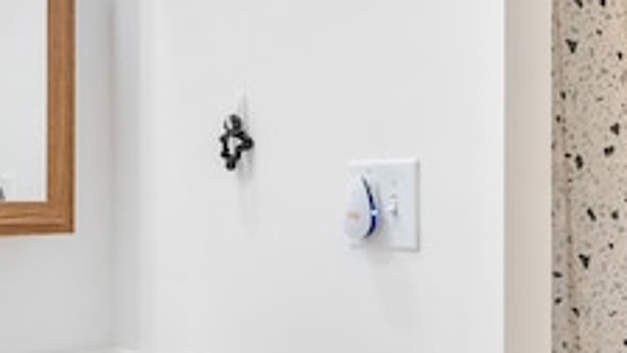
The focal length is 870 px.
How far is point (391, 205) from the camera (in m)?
1.312
